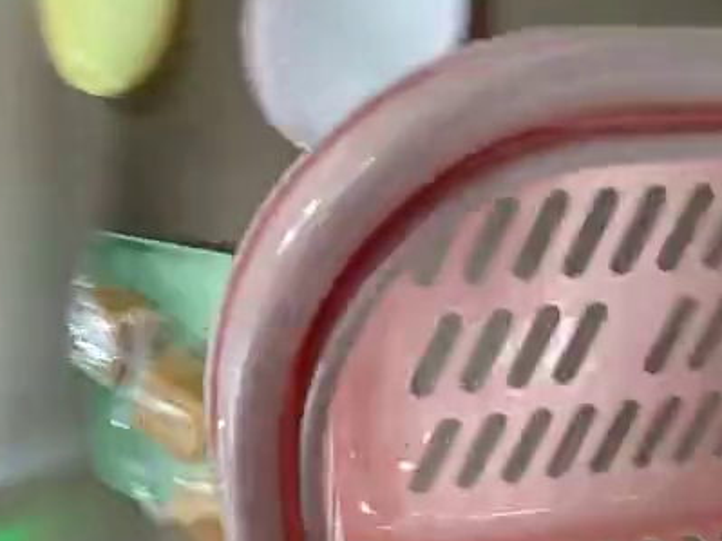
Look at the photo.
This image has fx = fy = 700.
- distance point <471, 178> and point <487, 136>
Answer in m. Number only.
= 0.005
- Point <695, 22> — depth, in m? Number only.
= 0.367
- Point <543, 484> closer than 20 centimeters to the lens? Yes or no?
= no
